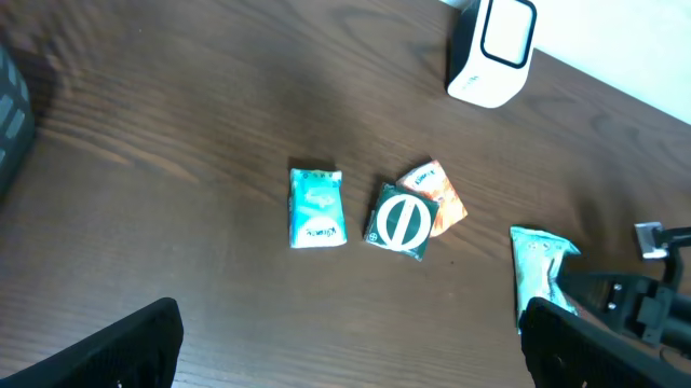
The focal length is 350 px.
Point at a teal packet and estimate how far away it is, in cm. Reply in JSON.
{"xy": [315, 208], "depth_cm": 33.1}
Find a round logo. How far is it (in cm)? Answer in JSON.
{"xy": [400, 220], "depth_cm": 35.8}
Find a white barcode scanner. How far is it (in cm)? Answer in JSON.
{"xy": [493, 50], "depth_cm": 41.6}
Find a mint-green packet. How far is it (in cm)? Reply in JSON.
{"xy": [534, 271], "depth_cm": 42.2}
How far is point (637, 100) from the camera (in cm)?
61.8
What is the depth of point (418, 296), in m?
0.385
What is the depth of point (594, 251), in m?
0.496
